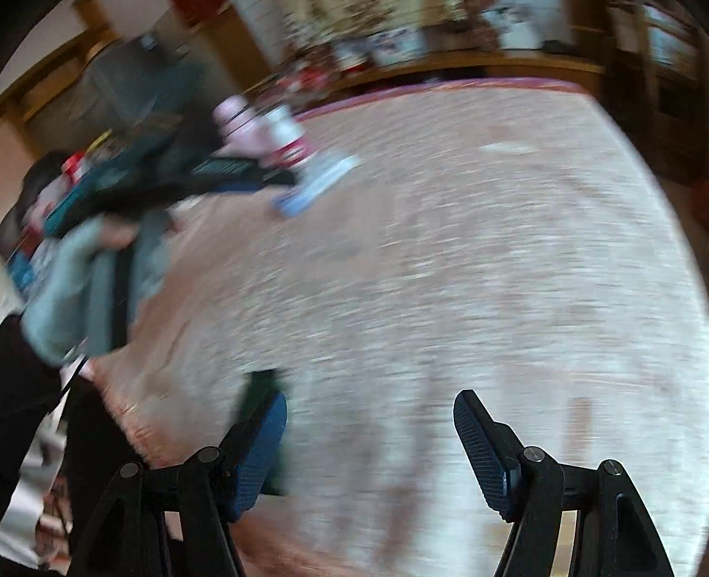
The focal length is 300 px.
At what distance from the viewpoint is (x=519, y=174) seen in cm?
25.6

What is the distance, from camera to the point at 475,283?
0.645 feet

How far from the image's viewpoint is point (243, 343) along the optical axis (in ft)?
0.812

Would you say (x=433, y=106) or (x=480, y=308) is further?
(x=433, y=106)

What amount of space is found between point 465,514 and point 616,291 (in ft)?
0.576

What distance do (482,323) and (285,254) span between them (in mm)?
211

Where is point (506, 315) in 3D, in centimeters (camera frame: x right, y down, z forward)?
(9.8, 1.6, 17.2)

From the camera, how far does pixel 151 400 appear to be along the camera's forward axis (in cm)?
25.6

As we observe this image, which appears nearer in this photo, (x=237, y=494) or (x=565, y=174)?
(x=237, y=494)

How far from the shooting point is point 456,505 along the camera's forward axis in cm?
11.4

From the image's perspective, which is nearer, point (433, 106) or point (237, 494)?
point (237, 494)

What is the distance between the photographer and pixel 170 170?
14.5cm

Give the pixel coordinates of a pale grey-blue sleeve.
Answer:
(71, 291)

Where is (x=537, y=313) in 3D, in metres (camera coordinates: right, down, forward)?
(0.118, 0.014, 0.163)

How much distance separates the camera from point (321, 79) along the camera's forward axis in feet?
4.064

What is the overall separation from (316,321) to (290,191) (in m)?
0.190

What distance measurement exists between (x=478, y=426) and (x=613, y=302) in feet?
0.500

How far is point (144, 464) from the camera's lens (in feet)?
0.671
